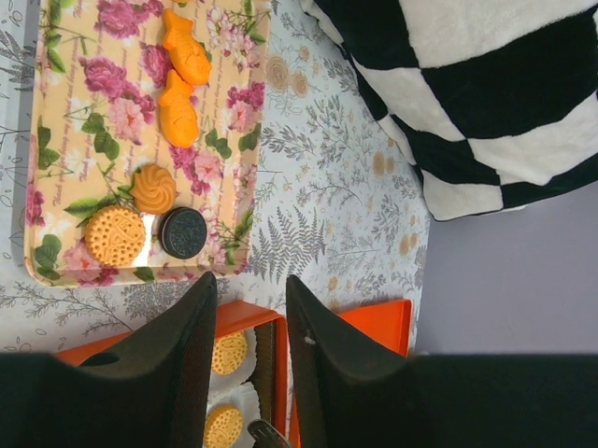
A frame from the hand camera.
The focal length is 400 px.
Input: Can you tell me the distance from the gripper's fingers to the black cookie at <182, 228>?
(a) 88 cm
(b) 22 cm
(c) 179 cm
(d) 44 cm
Output: b
Input: how far left-right is the orange cookie at <152, 191> relative to the hand
(a) right by 8 cm
(b) left by 8 cm
Output: b
Input: Would you say the orange box at <240, 316> is left or right of the gripper?
(a) right
(b) left
Output: b
Input: teleop check: sideways distance from claw to the floral tray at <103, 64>?
(a) right by 12 cm
(b) left by 12 cm
Output: b
